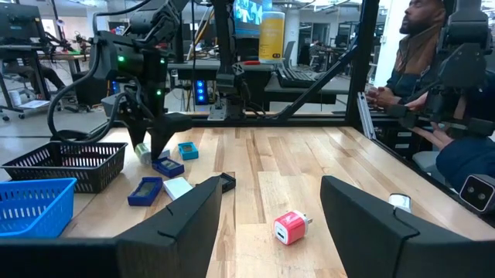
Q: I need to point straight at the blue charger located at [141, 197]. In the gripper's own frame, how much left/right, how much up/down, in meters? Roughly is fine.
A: left: 0.18 meters, down: 0.16 meters
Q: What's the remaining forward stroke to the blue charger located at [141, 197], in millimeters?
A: about 234 millimeters
